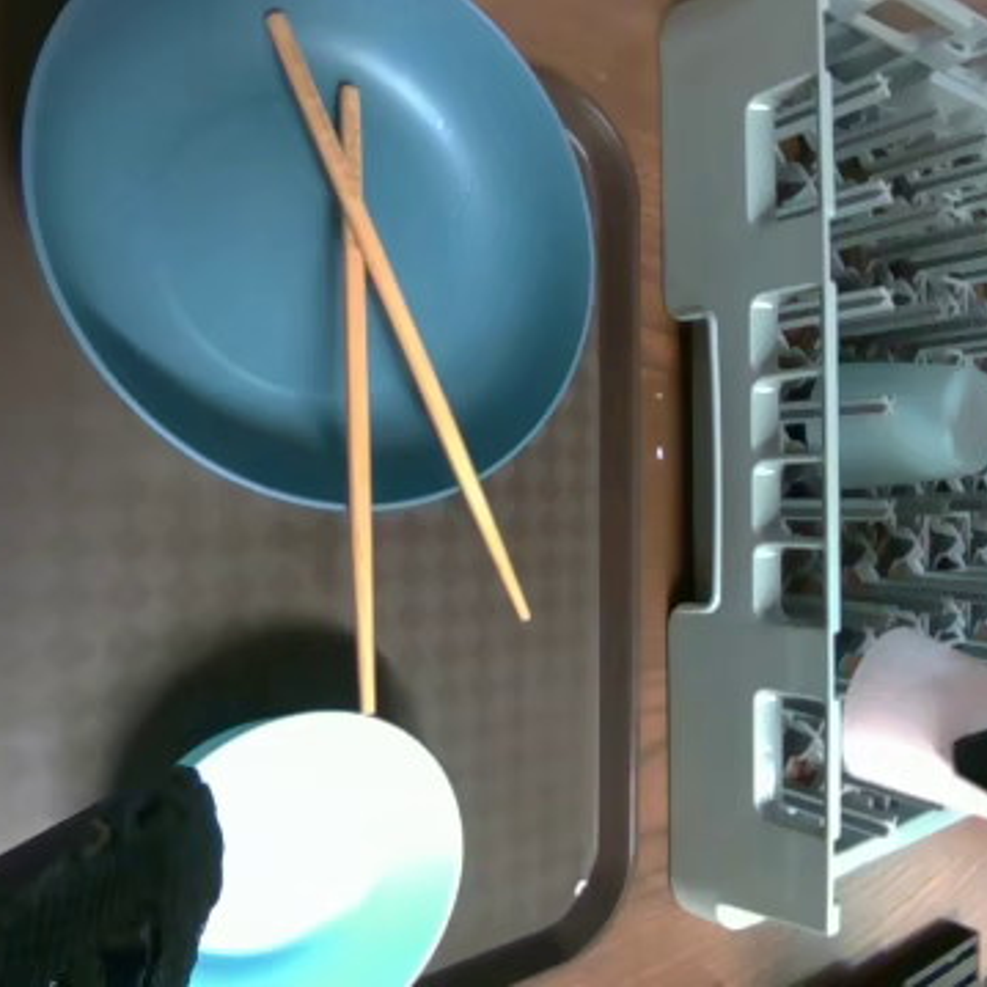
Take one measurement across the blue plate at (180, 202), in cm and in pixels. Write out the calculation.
Real size ≈ 19.7 cm
Edge pixels: (39, 252), (592, 252)
Size in pixels = 592 - 39 = 553 px
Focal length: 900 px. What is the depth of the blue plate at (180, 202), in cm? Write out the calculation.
Depth = focal length · real size / size in pixels = 900 · 19.7 / 553 = 32.1 cm
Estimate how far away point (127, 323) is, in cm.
29.8
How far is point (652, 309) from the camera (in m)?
0.460
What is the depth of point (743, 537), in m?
0.434
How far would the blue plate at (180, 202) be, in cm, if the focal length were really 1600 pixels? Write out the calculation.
Depth = focal length · real size / size in pixels = 1600 · 19.7 / 553 = 57.0 cm
